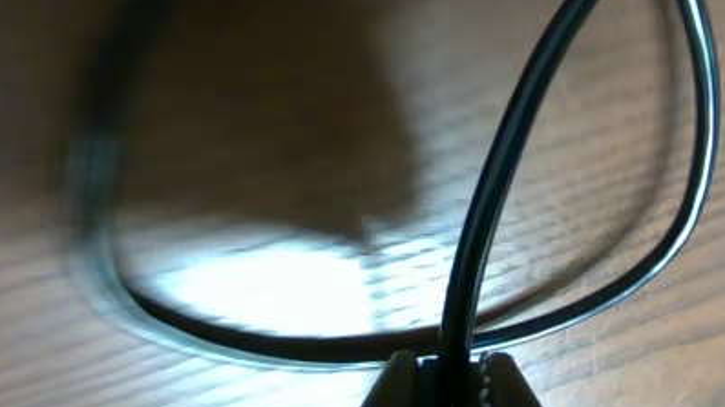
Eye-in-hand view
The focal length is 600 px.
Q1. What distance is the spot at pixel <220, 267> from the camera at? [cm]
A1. 10.8 cm

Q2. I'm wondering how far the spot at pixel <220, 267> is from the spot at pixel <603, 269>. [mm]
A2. 79 mm

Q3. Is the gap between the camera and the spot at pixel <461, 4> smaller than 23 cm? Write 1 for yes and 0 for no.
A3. 1

